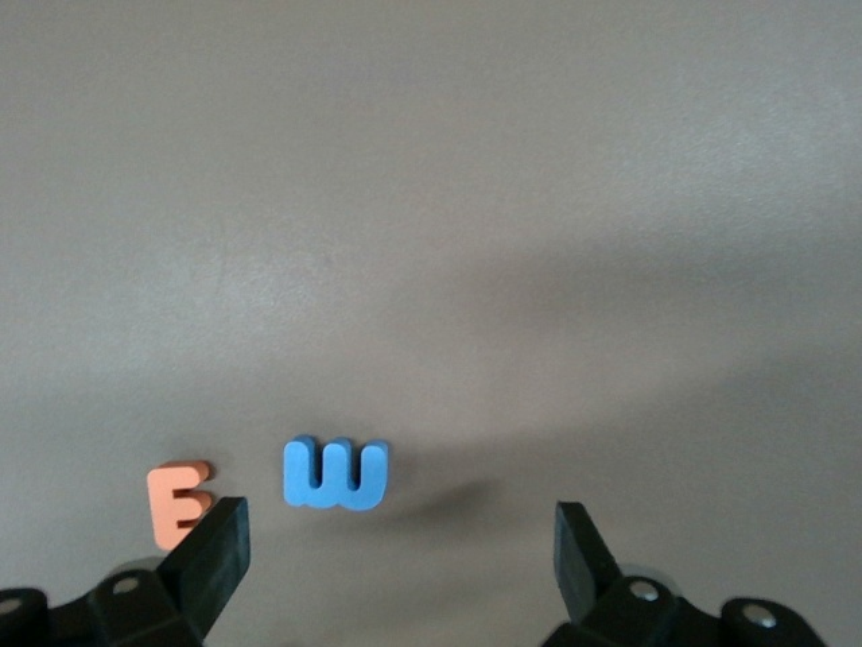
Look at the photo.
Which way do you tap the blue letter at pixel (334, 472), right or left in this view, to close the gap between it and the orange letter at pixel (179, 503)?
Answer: Left.
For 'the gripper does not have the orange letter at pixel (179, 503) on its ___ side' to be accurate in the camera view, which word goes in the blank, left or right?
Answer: Right.
